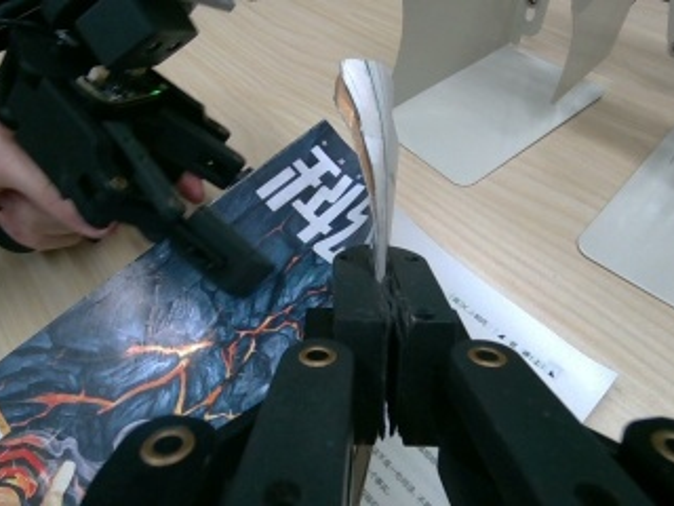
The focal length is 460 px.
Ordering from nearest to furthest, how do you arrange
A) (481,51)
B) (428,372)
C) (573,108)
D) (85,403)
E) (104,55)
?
(428,372)
(104,55)
(85,403)
(573,108)
(481,51)

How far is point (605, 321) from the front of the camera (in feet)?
0.692

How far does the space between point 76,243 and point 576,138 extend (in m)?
0.309

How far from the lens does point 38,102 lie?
0.170 m

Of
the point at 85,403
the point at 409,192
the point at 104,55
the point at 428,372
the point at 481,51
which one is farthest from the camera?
the point at 481,51

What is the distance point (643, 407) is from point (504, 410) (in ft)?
0.559

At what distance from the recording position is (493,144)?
285 mm

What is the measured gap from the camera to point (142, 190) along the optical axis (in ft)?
0.580

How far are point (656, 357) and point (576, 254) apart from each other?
59mm

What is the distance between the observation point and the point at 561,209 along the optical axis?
0.252 metres

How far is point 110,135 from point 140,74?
0.166 feet

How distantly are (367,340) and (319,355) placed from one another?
10 mm

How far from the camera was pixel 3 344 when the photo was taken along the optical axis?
0.749 feet

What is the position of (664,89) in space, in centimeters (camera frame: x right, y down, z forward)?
(22.0, -11.0, 30.6)

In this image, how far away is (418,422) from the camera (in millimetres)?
82

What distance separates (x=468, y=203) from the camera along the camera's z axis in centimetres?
26.0

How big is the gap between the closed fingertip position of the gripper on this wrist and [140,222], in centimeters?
10.9

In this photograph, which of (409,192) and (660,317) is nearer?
(660,317)

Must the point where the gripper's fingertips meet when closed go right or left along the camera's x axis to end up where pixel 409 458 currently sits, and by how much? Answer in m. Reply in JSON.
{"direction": "right", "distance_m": 0.021}

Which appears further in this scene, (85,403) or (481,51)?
(481,51)

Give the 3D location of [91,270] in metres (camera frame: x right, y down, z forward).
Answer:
(-0.137, 0.010, 0.254)

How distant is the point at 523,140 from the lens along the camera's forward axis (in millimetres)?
285

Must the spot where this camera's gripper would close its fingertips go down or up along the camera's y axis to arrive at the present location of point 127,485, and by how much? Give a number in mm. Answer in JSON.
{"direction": "down", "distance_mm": 20}

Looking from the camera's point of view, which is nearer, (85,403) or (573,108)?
(85,403)

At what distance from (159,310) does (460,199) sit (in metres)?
0.171

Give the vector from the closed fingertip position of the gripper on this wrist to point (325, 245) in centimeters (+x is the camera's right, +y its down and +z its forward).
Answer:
(-1.4, -1.0, 10.4)

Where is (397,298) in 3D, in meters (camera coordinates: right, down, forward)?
(0.012, 0.009, 0.088)
